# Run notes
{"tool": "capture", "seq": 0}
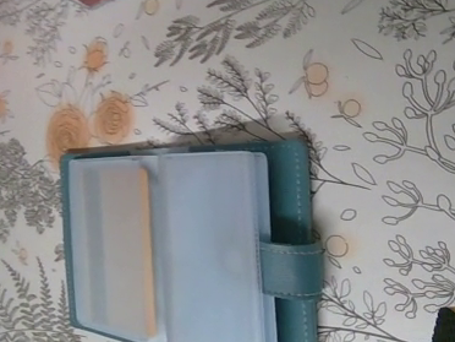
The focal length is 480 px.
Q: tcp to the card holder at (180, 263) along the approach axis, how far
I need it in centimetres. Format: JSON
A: {"result_cm": 10.9}
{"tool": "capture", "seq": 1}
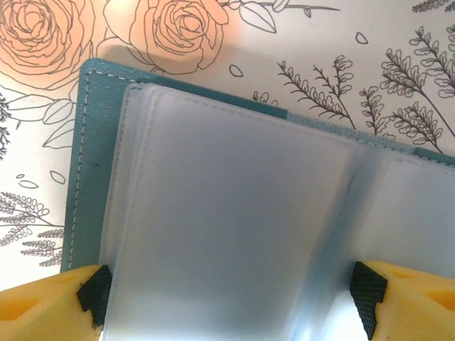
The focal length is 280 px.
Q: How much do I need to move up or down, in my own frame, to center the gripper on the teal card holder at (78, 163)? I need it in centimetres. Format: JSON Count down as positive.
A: {"down_cm": -3.8}
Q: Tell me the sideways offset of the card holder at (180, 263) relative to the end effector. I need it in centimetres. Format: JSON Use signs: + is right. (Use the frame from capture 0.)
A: {"right_cm": -0.7}
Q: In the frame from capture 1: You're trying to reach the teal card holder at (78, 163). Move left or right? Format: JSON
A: {"result": "left"}
